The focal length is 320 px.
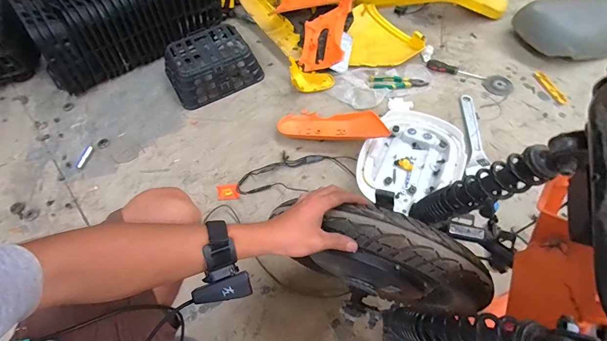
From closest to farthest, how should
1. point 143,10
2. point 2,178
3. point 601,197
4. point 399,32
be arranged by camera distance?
point 601,197 → point 2,178 → point 143,10 → point 399,32

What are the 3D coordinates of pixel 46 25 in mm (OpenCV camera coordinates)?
(-750, -424, 904)

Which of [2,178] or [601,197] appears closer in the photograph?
[601,197]

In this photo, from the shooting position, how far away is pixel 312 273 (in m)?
0.774

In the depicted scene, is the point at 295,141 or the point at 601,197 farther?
the point at 295,141

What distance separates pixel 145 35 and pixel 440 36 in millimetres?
1101

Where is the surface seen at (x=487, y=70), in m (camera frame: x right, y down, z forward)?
(0.646, -0.351, 1.151)

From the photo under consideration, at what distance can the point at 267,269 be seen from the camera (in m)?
0.791

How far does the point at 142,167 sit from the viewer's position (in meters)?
0.953

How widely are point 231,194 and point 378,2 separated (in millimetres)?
935

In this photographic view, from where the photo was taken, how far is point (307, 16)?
4.120 ft

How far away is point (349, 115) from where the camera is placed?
1019 millimetres

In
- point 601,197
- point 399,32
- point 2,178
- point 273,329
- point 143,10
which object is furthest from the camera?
point 399,32

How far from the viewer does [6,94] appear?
3.531 feet

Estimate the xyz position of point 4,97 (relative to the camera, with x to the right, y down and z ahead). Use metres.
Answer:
(-1.040, -0.255, 1.073)

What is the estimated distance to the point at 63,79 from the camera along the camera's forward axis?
1.103 meters

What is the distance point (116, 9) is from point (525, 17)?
54.27 inches

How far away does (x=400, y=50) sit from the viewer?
3.935 feet

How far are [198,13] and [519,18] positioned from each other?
1.153m

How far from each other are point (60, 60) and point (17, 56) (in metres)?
0.115

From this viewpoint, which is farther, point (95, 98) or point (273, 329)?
point (95, 98)

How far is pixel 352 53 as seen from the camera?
1.187 m

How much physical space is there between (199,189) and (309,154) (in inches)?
13.61
